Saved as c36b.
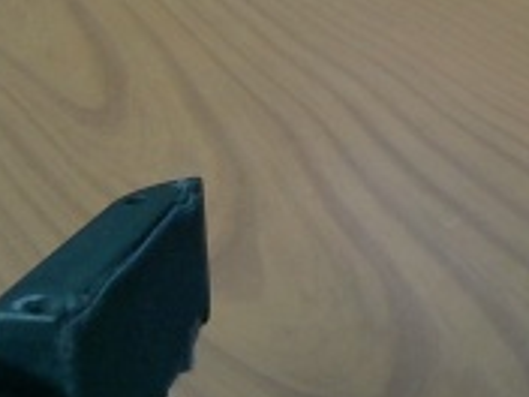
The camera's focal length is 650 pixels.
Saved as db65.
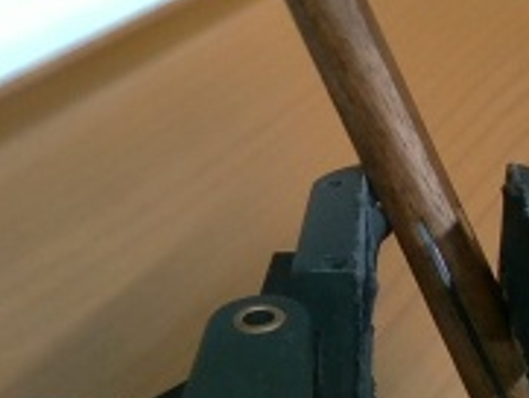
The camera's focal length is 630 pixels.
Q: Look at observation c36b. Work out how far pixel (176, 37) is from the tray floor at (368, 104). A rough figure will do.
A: 0.08 m
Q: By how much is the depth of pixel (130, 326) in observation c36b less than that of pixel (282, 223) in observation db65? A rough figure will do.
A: 0.08 m
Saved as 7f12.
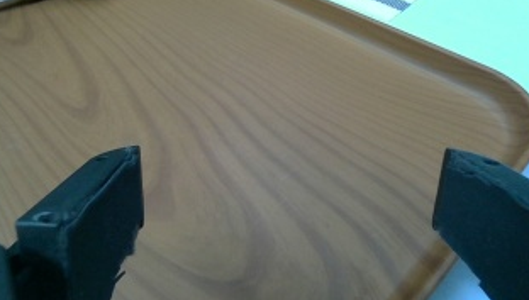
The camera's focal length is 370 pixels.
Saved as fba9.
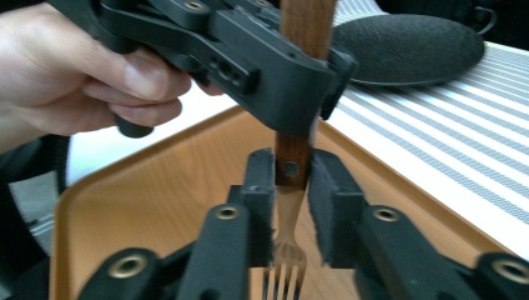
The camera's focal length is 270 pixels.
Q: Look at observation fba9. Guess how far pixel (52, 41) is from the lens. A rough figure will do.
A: 0.12 m
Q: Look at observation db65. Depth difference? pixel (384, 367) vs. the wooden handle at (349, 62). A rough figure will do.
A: 0.05 m
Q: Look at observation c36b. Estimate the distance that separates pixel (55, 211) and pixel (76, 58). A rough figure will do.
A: 0.06 m
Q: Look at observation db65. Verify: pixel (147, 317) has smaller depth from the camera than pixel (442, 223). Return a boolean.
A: false
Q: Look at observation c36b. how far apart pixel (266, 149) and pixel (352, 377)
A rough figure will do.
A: 0.07 m
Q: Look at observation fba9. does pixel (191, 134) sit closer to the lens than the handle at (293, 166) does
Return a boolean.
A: false
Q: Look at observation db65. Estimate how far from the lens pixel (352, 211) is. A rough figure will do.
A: 0.09 m
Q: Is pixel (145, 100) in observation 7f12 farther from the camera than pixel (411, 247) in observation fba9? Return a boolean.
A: true
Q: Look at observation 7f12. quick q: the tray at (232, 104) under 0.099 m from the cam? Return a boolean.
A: false
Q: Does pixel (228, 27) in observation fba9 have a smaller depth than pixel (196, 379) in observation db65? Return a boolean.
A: false
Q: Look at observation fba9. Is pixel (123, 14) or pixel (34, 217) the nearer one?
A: pixel (123, 14)
